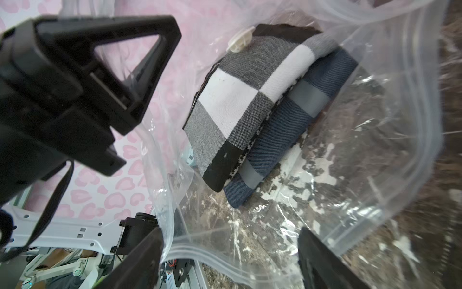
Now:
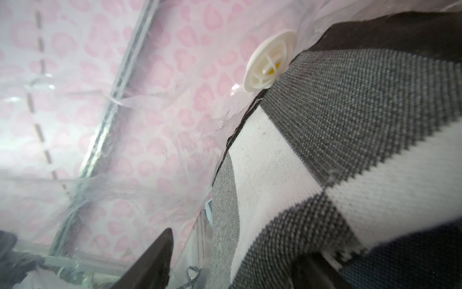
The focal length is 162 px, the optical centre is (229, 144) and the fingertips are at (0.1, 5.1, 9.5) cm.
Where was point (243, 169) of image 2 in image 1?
[212, 102]
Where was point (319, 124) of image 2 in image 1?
[250, 67]
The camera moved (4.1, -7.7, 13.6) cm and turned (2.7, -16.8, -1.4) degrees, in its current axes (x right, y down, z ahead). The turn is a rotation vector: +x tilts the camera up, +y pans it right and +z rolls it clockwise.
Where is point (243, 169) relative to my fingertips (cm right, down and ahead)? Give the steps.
Same point in image 1: (212, 102)
Lens distortion: small, but non-square pixels can throw off triangulation
Depth by eye ≈ 17.6 cm
Right of the camera ≈ 1.6 cm
Down from the camera ≈ 2.5 cm
Offset = (right, down, depth) − fingertips = (1.6, 2.5, 17.6) − (0.1, 5.1, 9.5) = (1.5, -2.6, 8.1) cm
Between the fingers? no
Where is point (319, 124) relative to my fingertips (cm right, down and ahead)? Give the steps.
Same point in image 1: (250, 67)
Lens distortion: small, but non-square pixels can throw off triangulation
Depth by eye ≈ 11.4 cm
Right of the camera = (x − centre x) × depth ÷ focal length = (319 − 229) × 11.4 ÷ 162 = 6.3 cm
Down from the camera = (y − centre y) × depth ÷ focal length = (124 − 144) × 11.4 ÷ 162 = -1.4 cm
Offset = (right, down, depth) − fingertips = (6.3, -1.4, 11.4) − (0.1, 5.1, 9.5) = (6.2, -6.5, 1.9) cm
Between the fingers? no
